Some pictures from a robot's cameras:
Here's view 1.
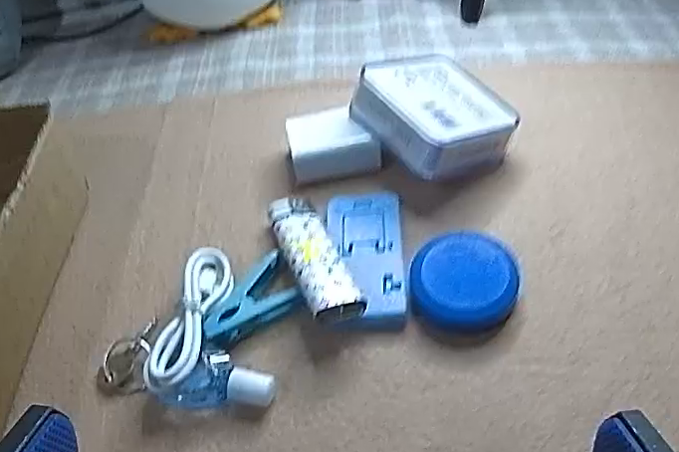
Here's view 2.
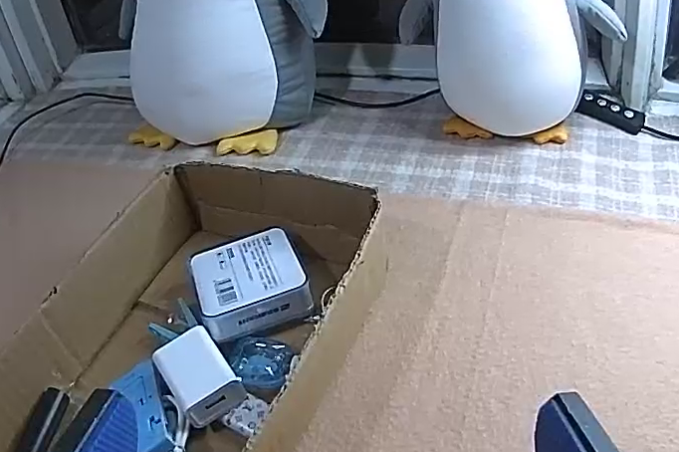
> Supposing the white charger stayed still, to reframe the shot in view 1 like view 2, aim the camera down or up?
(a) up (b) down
(a) up
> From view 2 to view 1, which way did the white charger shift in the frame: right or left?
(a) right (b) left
(a) right
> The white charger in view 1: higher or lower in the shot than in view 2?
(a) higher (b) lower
(a) higher
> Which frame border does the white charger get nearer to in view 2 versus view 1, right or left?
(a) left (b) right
(a) left
